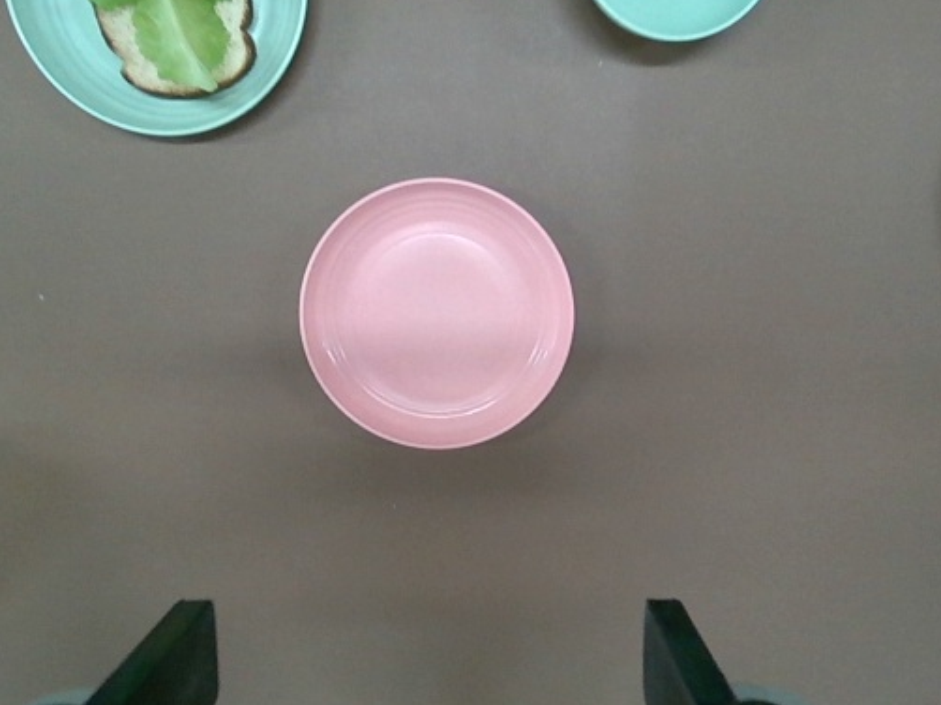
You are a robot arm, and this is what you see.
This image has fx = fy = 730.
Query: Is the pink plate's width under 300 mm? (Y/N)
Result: Y
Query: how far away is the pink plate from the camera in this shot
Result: approx. 550 mm
